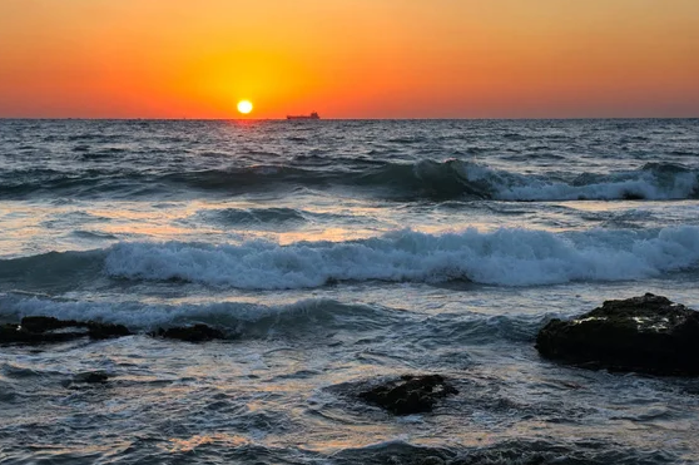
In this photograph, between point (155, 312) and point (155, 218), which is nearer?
point (155, 312)

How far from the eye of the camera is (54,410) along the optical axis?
629 cm

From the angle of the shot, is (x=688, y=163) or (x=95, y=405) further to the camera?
(x=688, y=163)

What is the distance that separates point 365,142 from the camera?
49.6 metres

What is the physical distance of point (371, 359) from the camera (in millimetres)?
7839

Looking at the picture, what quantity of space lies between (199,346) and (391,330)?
7.40 ft

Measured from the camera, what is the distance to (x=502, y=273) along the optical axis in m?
12.5

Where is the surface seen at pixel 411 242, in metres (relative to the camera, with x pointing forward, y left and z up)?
(14.00, -1.15, -0.19)

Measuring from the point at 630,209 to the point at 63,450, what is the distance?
60.3ft

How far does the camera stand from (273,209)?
1893 cm

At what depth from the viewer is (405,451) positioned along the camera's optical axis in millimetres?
5417

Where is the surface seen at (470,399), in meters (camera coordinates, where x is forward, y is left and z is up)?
(6.55, -1.05, -1.44)

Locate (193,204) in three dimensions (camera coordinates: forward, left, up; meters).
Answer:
(20.94, 4.31, 0.76)

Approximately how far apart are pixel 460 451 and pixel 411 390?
1218 mm

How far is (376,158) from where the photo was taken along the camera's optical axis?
34.1 metres

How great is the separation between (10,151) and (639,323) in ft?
123

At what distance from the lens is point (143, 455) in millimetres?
5368

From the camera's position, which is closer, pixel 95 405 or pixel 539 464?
pixel 539 464

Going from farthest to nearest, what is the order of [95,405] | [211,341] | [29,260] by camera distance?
[29,260] → [211,341] → [95,405]

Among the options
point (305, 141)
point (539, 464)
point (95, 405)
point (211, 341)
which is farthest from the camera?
point (305, 141)

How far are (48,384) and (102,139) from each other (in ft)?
157

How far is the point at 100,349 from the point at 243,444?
10.7ft

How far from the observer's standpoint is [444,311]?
32.8ft
